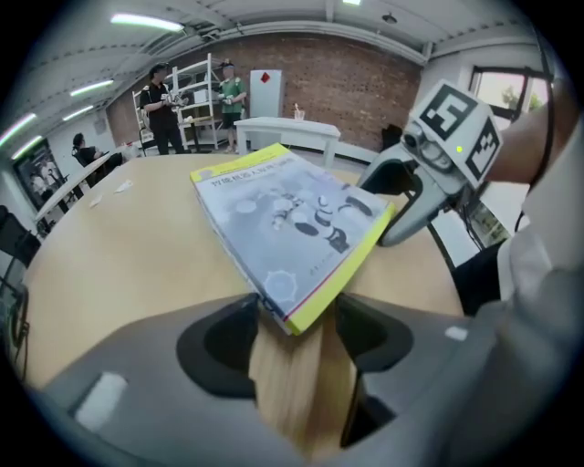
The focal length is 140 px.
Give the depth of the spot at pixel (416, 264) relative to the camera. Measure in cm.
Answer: About 14.2 cm.
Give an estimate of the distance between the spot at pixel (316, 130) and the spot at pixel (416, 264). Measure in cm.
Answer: Estimated: 97.9 cm.
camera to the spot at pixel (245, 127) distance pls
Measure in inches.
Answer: Close to 34.5 in.
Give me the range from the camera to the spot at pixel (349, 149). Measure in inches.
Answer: Estimated at 101.7 in.
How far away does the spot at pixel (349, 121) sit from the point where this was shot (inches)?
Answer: It's roughly 88.2 in from the lens.
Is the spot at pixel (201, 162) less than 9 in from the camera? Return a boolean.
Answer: False
